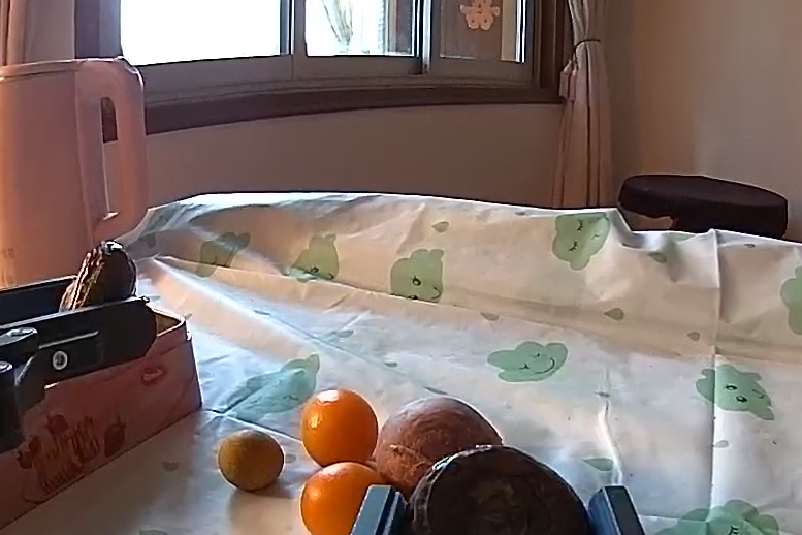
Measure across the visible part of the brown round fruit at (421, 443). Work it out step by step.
Real span ≈ 4.2 cm
Edges: (377, 468), (476, 412)
Span in pixels = √((476 - 377)² + (468 - 412)²) = 114 px
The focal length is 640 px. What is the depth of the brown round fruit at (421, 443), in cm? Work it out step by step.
Distance = focal length · real span / span in pixels = 640 · 4.2 / 114 = 23.6 cm
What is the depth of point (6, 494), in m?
0.210
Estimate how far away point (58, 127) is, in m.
0.438
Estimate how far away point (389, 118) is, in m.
1.724
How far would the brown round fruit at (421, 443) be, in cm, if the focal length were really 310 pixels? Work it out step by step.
Distance = focal length · real span / span in pixels = 310 · 4.2 / 114 = 11.4 cm
